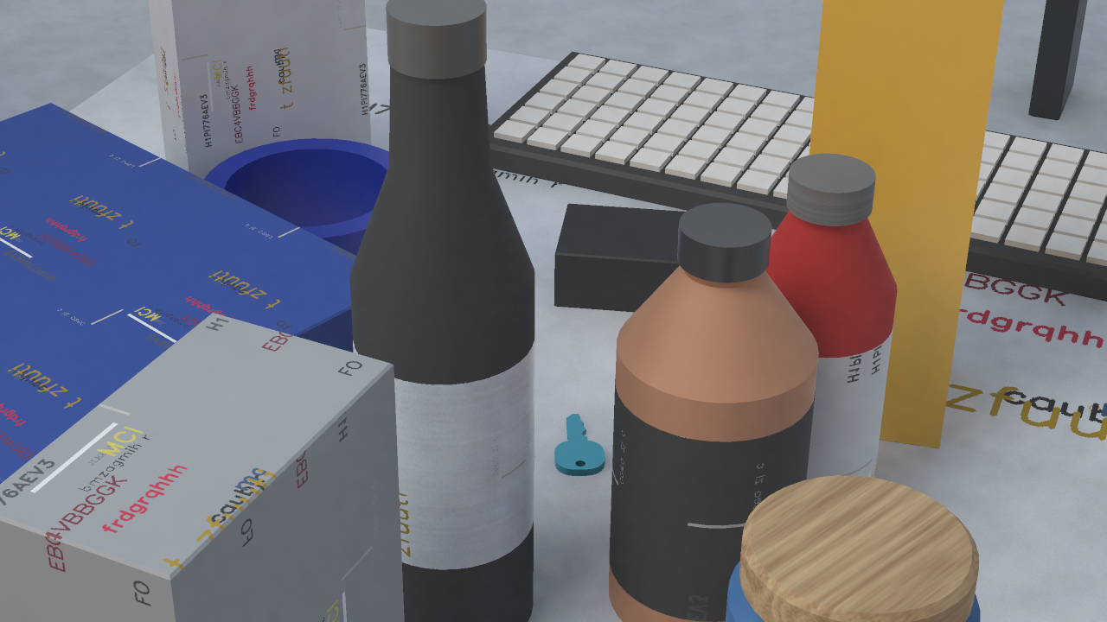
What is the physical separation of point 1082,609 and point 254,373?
0.332 m

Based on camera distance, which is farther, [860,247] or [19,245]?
[19,245]

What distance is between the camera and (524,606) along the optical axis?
2.181 feet

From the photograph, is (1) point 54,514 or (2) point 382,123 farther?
(2) point 382,123

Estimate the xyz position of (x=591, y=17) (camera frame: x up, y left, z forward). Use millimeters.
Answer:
(509, -65, 3253)

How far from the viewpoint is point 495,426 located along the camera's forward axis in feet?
2.002

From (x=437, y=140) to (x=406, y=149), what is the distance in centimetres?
1.1

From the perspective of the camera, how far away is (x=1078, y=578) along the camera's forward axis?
69.6 centimetres

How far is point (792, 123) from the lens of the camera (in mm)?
985

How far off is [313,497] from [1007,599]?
0.301 metres

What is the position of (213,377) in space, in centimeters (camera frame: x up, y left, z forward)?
(-1.8, 9.3, 51.6)

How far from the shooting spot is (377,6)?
10.783 feet

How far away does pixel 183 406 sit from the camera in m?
0.503

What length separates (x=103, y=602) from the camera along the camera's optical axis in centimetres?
45.9

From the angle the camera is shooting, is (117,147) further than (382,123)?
No

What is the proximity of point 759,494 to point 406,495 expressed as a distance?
11.8 centimetres

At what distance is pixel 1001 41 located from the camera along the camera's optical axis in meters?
3.185
